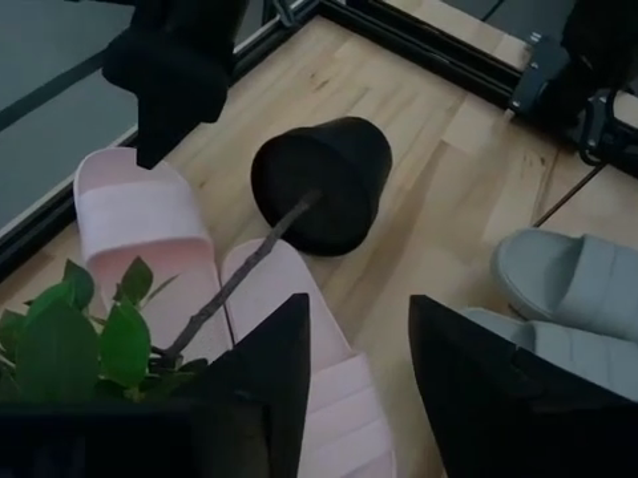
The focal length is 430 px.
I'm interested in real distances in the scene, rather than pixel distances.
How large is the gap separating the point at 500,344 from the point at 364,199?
0.289m

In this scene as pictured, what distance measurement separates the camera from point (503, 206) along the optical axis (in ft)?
1.662

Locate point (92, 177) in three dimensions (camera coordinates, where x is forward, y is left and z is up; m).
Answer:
(0.374, 0.197, 0.054)

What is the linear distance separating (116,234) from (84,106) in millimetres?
1502

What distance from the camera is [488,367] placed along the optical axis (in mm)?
67

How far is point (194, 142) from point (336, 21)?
321mm

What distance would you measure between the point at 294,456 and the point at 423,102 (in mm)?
567

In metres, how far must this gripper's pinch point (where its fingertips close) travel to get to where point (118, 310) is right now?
0.122

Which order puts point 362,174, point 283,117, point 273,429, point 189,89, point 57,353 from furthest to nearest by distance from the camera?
point 283,117, point 362,174, point 189,89, point 57,353, point 273,429

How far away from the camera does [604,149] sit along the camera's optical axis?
575mm

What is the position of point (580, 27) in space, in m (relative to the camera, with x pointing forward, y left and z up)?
(0.481, -0.295, 0.239)

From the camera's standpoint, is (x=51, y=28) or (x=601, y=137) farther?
(x=51, y=28)

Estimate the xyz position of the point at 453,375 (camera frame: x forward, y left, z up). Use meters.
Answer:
(0.078, -0.025, -0.025)

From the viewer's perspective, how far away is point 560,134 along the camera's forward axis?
578mm

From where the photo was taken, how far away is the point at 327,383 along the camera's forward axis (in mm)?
301

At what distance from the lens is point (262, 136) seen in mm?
497

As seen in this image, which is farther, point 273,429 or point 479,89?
point 479,89

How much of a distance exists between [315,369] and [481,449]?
0.906ft

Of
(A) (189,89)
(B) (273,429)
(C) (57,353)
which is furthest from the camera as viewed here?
(A) (189,89)

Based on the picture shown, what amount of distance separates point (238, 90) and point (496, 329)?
0.398 m

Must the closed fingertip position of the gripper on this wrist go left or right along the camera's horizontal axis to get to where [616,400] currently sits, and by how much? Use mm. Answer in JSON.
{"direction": "right", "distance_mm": 30}

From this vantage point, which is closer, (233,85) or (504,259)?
(504,259)

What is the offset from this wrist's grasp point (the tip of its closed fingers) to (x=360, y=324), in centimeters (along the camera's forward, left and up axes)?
(28.6, -2.8, -5.9)

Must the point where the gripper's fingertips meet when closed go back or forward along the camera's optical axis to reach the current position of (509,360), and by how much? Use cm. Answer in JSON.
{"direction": "back", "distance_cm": 4.0}

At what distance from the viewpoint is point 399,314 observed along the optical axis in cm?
40.8

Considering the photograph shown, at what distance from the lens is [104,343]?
17.4 centimetres

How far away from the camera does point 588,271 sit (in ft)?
1.147
